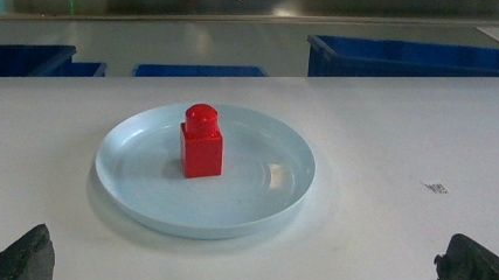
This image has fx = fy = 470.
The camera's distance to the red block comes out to 38cm.
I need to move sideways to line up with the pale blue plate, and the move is 4cm right.
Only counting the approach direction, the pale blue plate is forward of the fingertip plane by 25cm.
